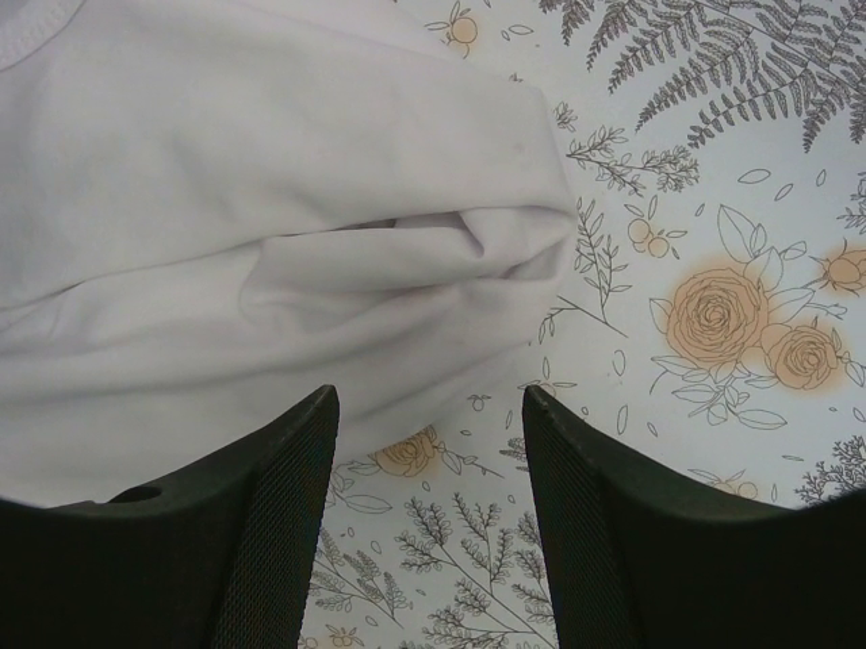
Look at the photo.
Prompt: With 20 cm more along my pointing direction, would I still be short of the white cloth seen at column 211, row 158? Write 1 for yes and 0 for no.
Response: 0

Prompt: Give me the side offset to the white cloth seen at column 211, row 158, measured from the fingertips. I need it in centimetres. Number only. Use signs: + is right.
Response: -7.7

